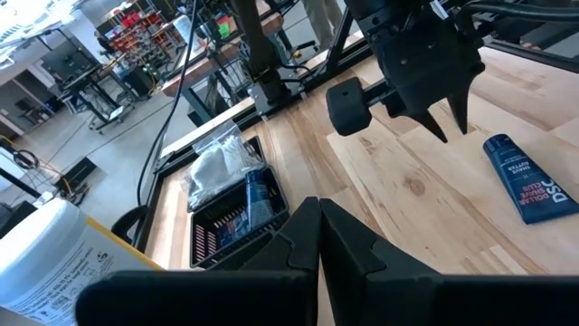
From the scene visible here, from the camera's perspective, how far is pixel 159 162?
2.612 ft

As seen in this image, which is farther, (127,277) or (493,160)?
(493,160)

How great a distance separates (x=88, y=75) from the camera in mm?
4754

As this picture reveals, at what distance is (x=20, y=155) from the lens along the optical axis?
3.62 m

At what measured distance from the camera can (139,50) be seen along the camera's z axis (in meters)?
4.93

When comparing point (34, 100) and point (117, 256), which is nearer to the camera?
point (117, 256)

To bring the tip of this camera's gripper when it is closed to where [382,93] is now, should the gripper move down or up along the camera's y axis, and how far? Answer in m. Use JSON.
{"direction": "up", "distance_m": 0.089}

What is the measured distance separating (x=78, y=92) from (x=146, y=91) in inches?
40.50

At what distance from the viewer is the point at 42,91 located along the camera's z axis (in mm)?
4595

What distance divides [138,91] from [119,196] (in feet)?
9.39

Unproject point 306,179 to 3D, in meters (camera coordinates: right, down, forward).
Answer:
(0.024, 0.024, 0.484)

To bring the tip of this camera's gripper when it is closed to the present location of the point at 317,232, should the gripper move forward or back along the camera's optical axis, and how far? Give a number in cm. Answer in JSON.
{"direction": "back", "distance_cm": 3.3}

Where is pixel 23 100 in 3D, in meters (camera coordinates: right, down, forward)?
(-4.152, -1.013, 4.501)

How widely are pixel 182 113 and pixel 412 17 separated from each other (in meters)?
3.48

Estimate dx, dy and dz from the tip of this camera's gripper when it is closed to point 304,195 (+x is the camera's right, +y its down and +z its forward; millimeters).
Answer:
(10, 27, 350)

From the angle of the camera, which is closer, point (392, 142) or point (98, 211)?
point (392, 142)

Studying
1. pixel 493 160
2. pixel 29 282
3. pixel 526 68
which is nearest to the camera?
pixel 29 282

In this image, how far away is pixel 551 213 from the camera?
268 mm

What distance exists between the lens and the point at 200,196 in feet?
1.58

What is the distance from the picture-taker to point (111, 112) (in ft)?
16.81

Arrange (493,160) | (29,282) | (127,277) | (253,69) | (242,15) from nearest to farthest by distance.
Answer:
(127,277) < (29,282) < (493,160) < (242,15) < (253,69)

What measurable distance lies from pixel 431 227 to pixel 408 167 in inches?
3.99

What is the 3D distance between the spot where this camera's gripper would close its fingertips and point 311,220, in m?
0.03

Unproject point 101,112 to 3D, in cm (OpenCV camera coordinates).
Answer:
(-330.0, -91.6, 505.5)

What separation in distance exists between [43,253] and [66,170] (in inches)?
178.08

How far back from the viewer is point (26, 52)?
435.7 cm

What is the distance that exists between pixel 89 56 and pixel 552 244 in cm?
598.3
